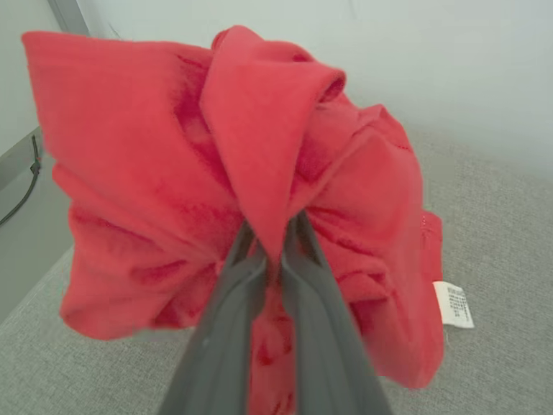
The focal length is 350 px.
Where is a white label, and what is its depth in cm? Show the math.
Position in the image: (451, 296)
Endpoints: (448, 283), (458, 327)
Apparent span = √((458 − 448)² + (327 − 283)²) = 45 px
Real span ≈ 2.5 cm
Depth = focal length × real span / apparent span = 350 × 2.5 / 45 = 19.4 cm
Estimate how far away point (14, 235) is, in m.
0.637
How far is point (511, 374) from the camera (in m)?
0.183
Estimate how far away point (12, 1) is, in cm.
50.9
